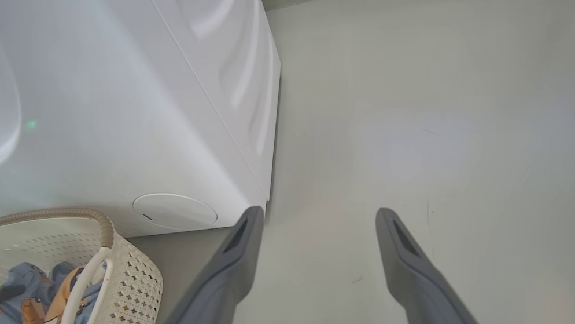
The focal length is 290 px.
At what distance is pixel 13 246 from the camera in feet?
1.431

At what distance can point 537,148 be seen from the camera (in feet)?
1.252

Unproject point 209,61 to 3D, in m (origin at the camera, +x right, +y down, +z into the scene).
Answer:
(-0.083, -0.107, 0.314)

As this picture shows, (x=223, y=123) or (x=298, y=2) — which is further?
(x=298, y=2)

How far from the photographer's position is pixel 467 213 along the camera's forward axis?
0.359m

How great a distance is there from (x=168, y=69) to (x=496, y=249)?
1.340ft

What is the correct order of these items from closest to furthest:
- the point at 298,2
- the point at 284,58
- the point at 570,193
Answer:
1. the point at 570,193
2. the point at 284,58
3. the point at 298,2

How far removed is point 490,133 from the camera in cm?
41.7

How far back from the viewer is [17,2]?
7.24 inches

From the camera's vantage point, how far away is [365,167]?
1.469 feet

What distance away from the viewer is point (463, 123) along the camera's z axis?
44.3 centimetres

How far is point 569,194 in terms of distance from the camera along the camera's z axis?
334mm

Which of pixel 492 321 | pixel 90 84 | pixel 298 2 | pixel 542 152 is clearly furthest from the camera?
pixel 298 2

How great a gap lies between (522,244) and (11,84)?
54.3cm

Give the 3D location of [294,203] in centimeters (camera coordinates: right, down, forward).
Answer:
(1.2, 6.6, 44.8)

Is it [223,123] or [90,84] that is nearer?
[90,84]

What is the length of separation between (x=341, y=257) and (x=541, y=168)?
0.308 m

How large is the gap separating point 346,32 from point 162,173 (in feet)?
1.882

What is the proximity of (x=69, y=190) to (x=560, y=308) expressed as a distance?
1.900ft

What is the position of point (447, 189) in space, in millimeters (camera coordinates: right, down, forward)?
(229, 40, 386)

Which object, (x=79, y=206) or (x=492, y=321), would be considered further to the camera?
(x=79, y=206)

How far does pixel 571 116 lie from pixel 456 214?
25.9cm

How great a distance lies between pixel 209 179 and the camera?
0.333 m
